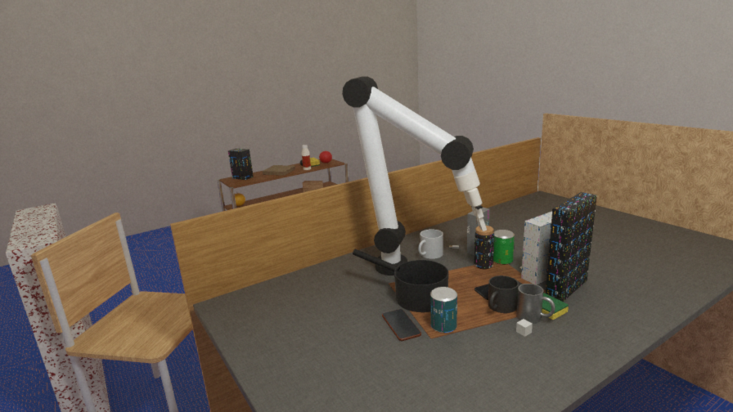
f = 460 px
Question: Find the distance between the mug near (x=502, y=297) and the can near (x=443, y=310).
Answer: 0.21 m

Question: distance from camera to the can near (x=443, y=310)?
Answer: 1.26 m

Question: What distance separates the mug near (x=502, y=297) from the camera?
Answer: 1.34 m

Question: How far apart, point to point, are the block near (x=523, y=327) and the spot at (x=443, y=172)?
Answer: 0.93 m

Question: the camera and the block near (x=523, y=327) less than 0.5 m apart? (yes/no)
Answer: no

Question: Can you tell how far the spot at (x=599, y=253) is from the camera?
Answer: 1.69 m

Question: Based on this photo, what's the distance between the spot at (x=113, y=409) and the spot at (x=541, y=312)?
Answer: 1.89 m

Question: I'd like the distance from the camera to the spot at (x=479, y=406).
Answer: 1.02 m

